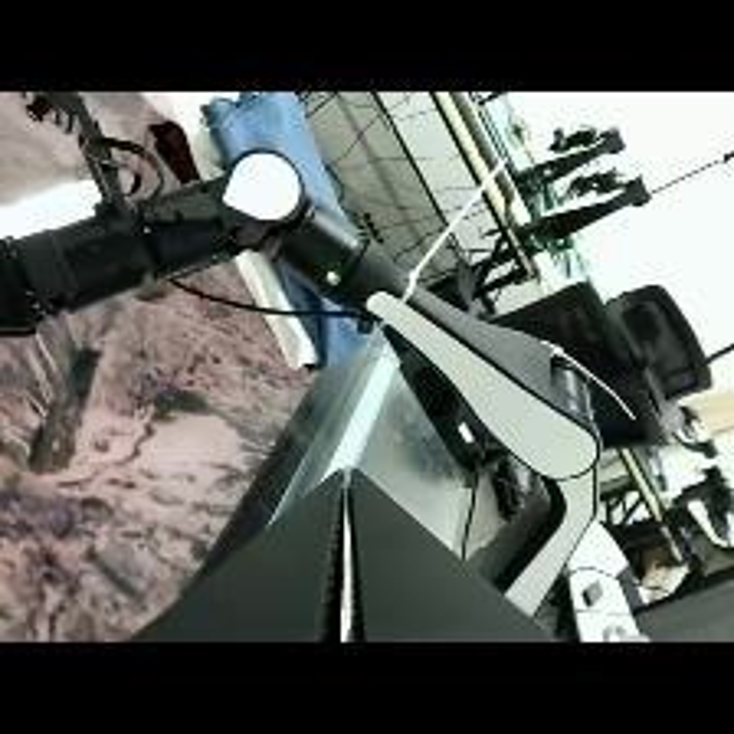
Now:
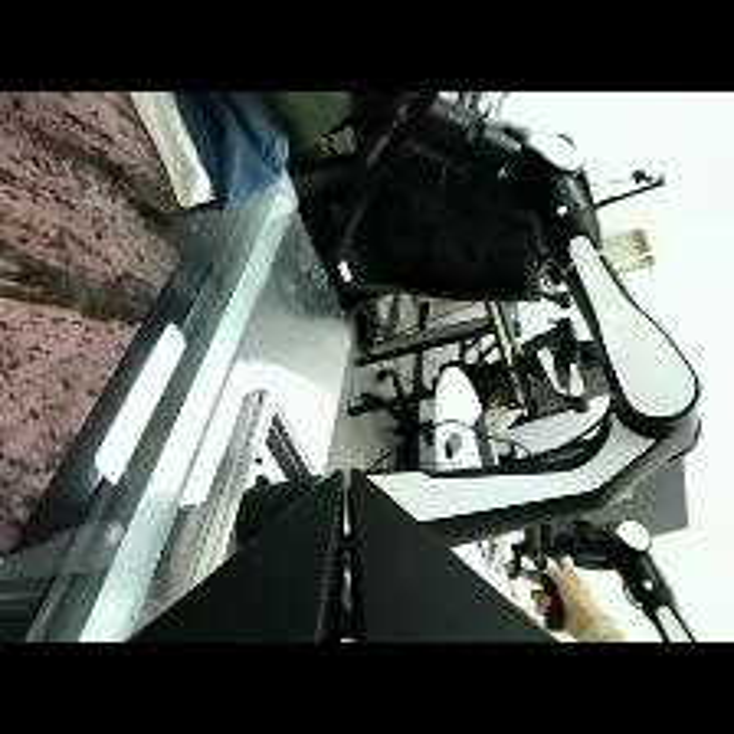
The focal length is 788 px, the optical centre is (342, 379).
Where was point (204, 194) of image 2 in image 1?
[308, 357]
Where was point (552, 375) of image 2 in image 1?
[706, 526]
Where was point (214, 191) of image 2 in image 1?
[316, 353]
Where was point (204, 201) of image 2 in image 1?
[309, 362]
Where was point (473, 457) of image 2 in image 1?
[618, 605]
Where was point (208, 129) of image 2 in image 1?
[307, 306]
